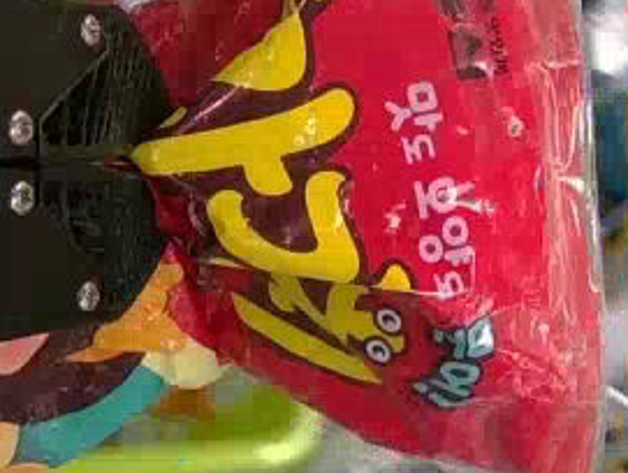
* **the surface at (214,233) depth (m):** 0.16
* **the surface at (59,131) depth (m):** 0.15
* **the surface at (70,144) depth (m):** 0.15
